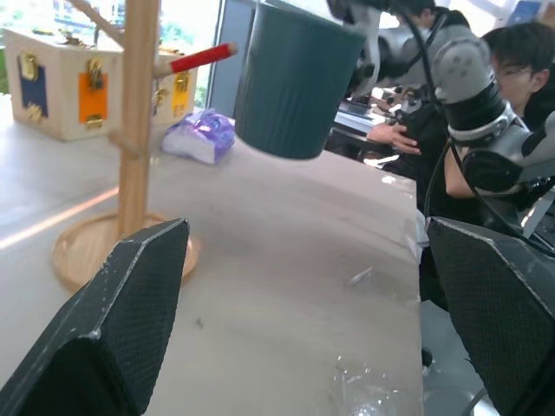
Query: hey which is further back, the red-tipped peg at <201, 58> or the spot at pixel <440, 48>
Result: The spot at pixel <440, 48>
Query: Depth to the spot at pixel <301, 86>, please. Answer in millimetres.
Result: 295 mm
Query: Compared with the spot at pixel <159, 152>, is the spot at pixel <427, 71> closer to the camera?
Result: Yes
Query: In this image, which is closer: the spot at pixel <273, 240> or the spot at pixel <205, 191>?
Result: The spot at pixel <273, 240>
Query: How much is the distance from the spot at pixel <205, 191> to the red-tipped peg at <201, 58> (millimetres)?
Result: 255 mm
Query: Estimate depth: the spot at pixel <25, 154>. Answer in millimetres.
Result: 427 mm
